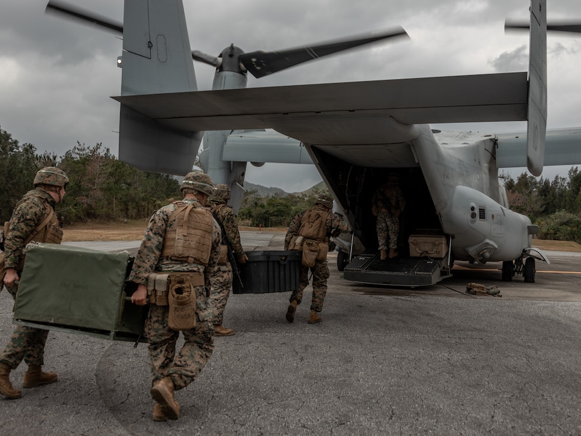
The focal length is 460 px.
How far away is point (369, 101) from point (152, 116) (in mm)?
2766

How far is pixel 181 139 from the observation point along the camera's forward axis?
6564 millimetres

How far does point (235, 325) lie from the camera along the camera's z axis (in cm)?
574

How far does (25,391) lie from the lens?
3424 millimetres

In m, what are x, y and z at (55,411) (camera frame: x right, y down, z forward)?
(-1.60, 1.31, 3.11)

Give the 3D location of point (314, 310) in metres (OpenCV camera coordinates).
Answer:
(0.31, 1.19, 5.98)

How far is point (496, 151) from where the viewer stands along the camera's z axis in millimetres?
11277

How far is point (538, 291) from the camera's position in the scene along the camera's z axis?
940 cm

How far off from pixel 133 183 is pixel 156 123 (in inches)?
1431

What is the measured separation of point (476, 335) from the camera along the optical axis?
18.3 ft

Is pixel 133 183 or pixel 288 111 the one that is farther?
pixel 133 183

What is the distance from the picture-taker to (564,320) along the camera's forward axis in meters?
6.56

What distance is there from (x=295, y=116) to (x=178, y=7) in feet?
7.95

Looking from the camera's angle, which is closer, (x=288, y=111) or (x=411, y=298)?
(x=288, y=111)

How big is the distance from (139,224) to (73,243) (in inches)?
808

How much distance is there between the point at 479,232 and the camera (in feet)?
30.1

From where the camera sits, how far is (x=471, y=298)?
8.16 m

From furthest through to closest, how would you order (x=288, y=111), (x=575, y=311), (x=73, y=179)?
1. (x=73, y=179)
2. (x=575, y=311)
3. (x=288, y=111)

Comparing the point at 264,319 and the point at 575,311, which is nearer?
the point at 264,319

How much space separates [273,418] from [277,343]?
1.83m

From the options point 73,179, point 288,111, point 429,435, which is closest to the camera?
point 429,435

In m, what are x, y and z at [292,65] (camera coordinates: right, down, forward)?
(0.04, -2.93, 8.95)

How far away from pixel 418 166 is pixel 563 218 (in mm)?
32558
